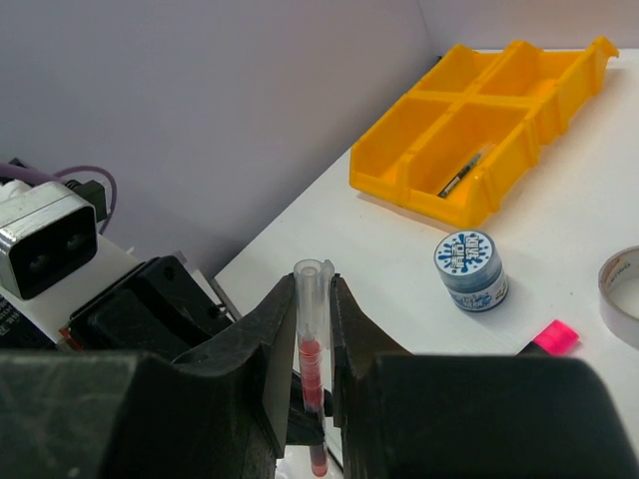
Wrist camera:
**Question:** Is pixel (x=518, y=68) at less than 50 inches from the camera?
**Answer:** Yep

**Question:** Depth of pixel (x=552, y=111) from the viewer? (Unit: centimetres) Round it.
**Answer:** It's roughly 51 centimetres from the lens.

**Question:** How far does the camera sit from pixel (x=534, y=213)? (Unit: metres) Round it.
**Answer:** Depth: 0.48 metres.

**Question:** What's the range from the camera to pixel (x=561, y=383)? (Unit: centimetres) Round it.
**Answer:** 3 centimetres.

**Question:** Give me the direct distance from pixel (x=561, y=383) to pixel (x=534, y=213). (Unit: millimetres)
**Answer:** About 508 millimetres, straight-line.

